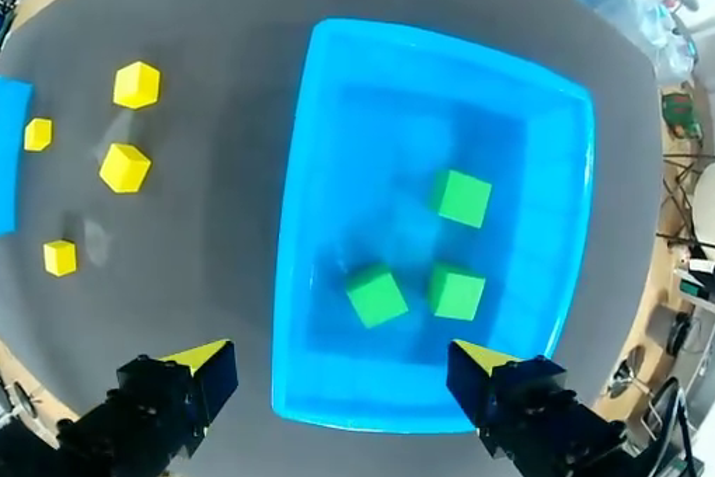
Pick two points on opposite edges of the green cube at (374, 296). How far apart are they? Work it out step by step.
True size ≈ 3.0 cm
Edge pixels: (353, 307), (397, 285)
Size in the image = √((397 − 353)² + (307 − 285)²) = 49 px
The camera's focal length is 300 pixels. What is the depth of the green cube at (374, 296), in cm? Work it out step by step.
Distance from the camera = focal length × true size ÷ size in the image = 300 × 3.0 ÷ 49 = 18.4 cm
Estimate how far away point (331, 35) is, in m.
0.121
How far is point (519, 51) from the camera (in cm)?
18.3
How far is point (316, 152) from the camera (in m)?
0.157
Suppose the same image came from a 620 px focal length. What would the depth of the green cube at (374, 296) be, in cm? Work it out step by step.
Distance from the camera = focal length × true size ÷ size in the image = 620 × 3.0 ÷ 49 = 38.0 cm
